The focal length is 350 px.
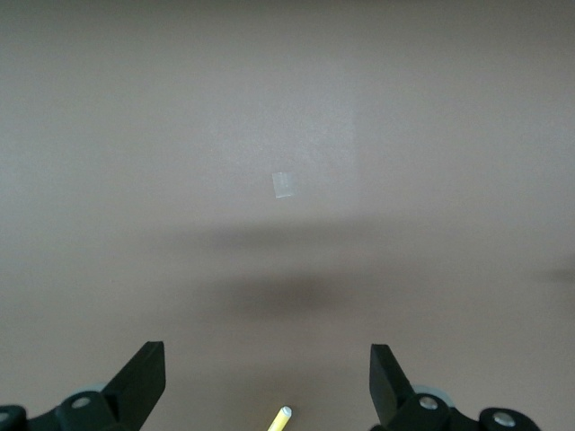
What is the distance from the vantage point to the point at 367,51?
41.1 centimetres

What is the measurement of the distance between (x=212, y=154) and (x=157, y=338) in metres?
0.249

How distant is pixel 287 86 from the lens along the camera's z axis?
1.367 feet

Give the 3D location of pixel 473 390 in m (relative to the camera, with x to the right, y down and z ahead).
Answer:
(0.246, 0.229, 0.461)

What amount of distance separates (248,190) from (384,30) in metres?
0.250

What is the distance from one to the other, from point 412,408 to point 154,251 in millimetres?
398

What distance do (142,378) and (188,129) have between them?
34.6 centimetres

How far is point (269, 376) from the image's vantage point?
0.460 meters

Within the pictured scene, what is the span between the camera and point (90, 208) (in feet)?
1.426

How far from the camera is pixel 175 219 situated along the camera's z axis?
436mm

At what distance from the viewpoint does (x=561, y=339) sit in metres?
0.453

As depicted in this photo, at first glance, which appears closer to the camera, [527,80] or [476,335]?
[527,80]

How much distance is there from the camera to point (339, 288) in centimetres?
44.6

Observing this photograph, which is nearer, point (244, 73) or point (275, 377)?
point (244, 73)

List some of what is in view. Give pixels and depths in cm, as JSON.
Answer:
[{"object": "yellow pen", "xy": [279, 417], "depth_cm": 45.6}]

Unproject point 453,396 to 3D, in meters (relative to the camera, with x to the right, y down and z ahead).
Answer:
(0.218, 0.237, 0.463)

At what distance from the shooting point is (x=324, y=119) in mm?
421
